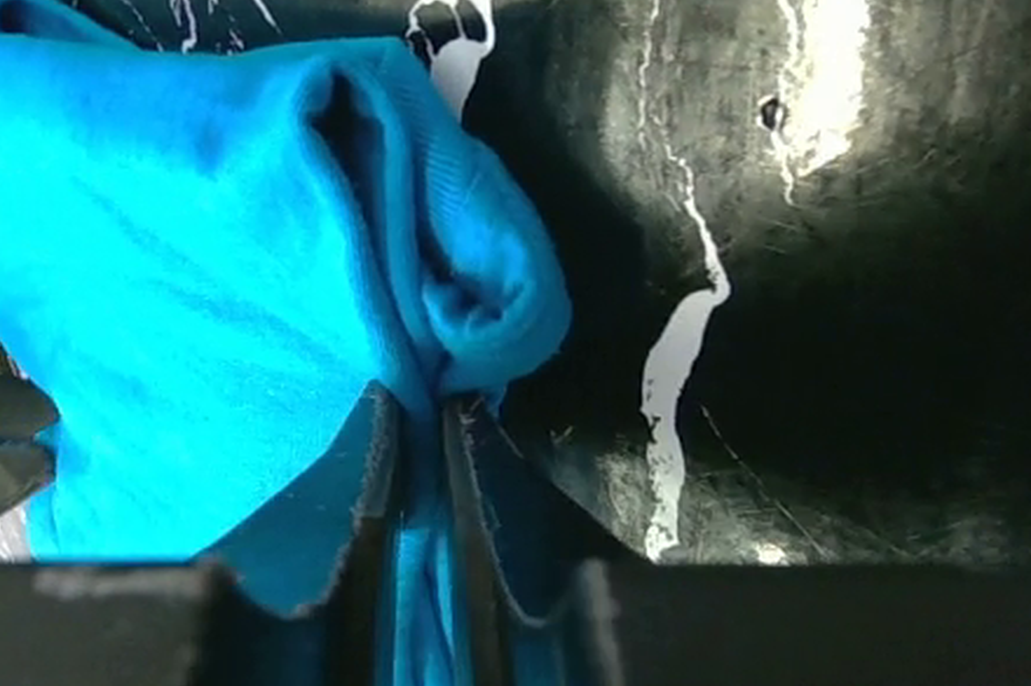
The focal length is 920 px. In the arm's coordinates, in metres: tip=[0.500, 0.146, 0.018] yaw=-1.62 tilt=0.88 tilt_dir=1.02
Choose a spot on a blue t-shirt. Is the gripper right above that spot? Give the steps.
Blue t-shirt: at (144, 247)
Going straight down, the gripper lands at: (458, 376)
Offset right in the image ~ -0.066 m
Offset up in the image ~ 0.009 m
Image right, in the arm's axes = (cos(yaw), sin(yaw)) = (cos(-1.62), sin(-1.62)) = (-0.049, -0.999)
Image up, in the arm's axes = (-sin(yaw), cos(yaw)) = (0.999, -0.049)
Move = offset right * image right + offset up * image up = -0.066 * (-0.049, -0.999) + 0.009 * (0.999, -0.049) = (0.012, 0.065) m
Target = tip + move = (0.500, 0.146) + (0.012, 0.065) = (0.512, 0.211) m
Distance to move = sqrt(0.012**2 + 0.065**2) = 0.066 m
Lined up (within 0.02 m)? 0.066 >= 0.02, so no
